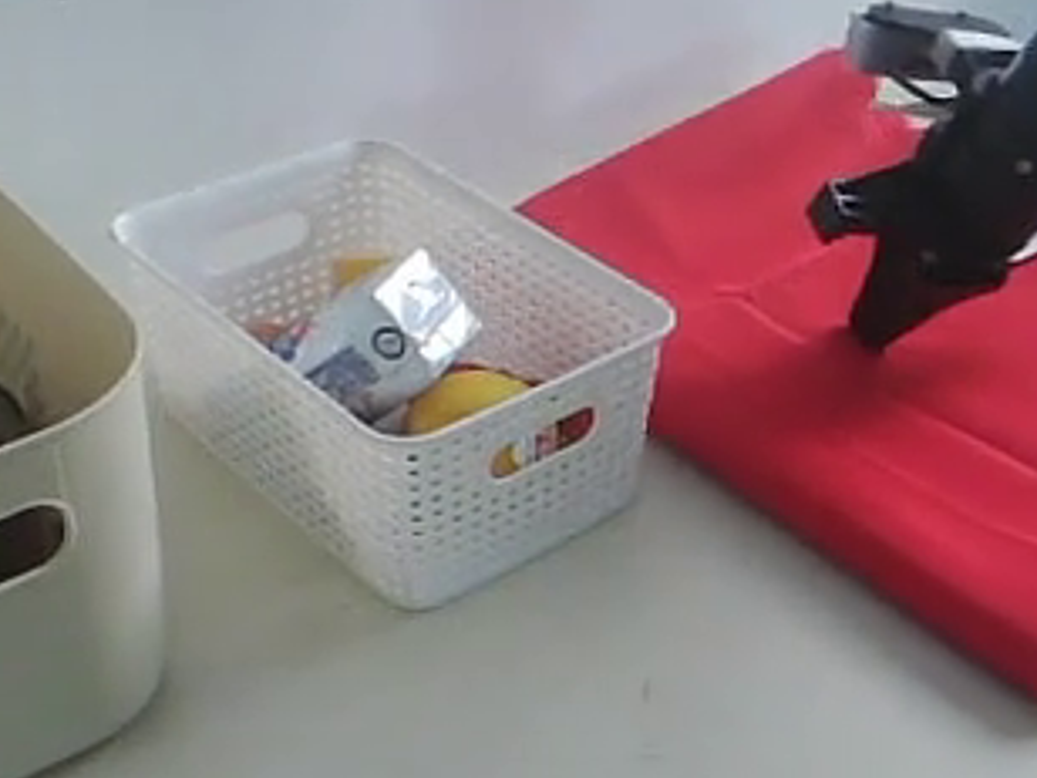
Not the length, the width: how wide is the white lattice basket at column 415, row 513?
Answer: 166mm.
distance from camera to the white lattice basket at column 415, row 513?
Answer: 613mm.
